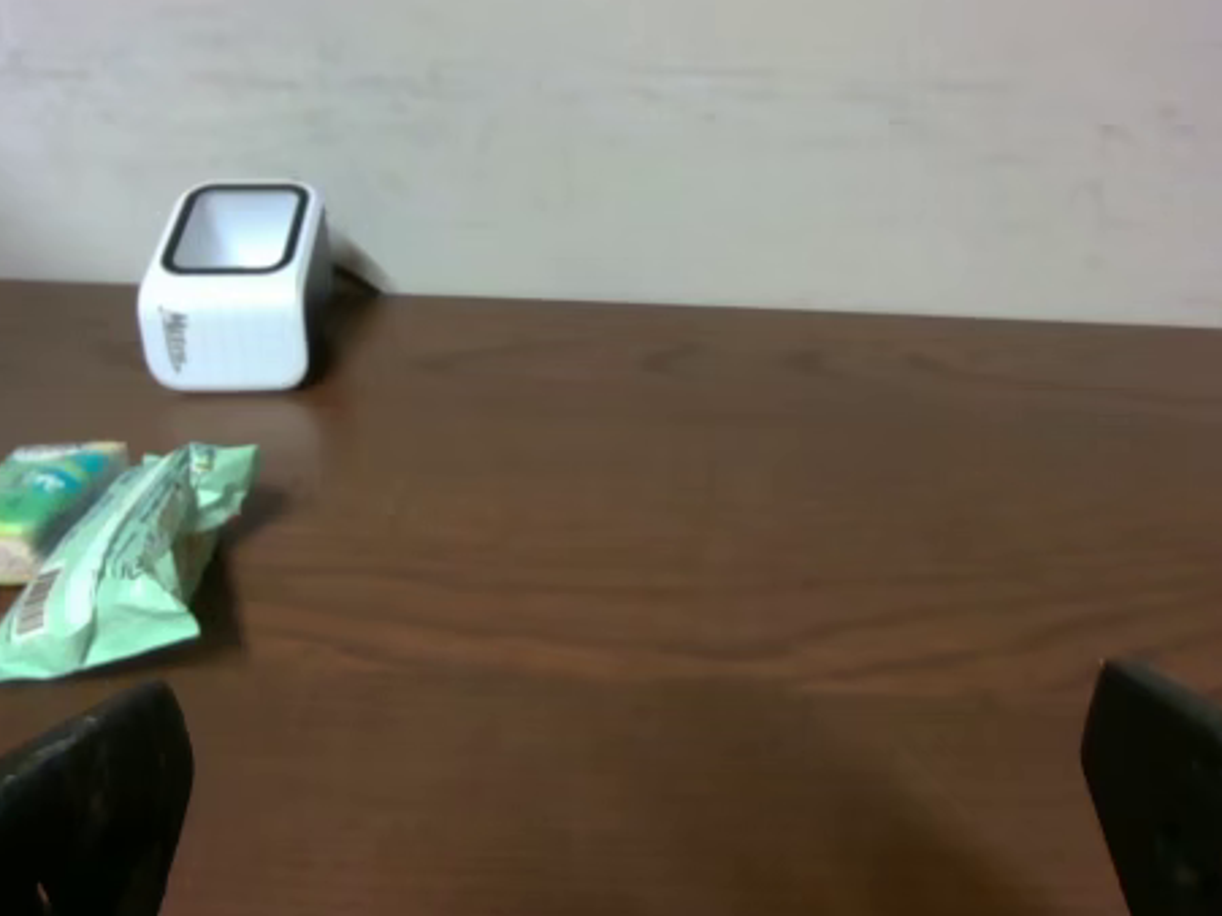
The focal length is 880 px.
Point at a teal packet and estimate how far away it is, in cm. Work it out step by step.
Pixel: (101, 605)
Opposite edges: (60, 676), (235, 448)
Size in pixels = √((235 - 60)² + (676 - 448)²) = 287 px
True size ≈ 10.5 cm
Depth = focal length × true size / size in pixels = 880 × 10.5 / 287 = 32.2 cm
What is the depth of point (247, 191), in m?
0.522
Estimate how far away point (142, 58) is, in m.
0.548
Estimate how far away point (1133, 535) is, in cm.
39.7
